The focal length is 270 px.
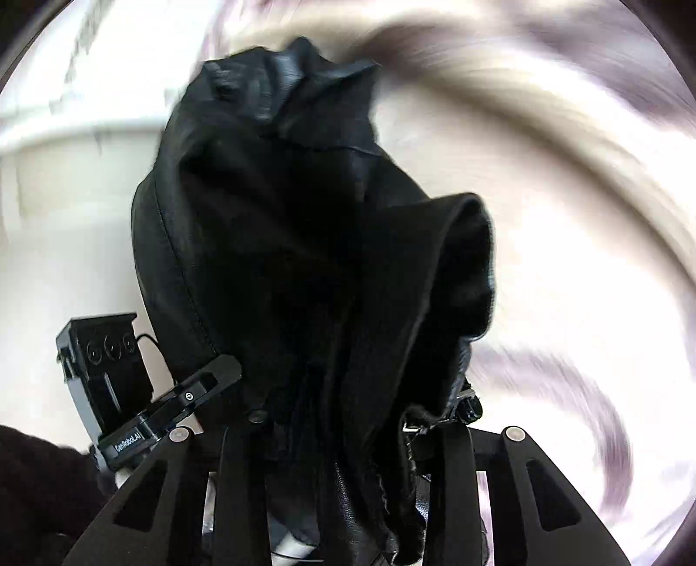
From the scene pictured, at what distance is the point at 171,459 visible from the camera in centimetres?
4.9

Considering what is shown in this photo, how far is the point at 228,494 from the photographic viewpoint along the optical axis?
42 mm

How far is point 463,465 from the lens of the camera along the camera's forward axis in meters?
0.05

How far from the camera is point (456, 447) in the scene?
5.6cm

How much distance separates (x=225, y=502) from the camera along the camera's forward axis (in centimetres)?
4.0
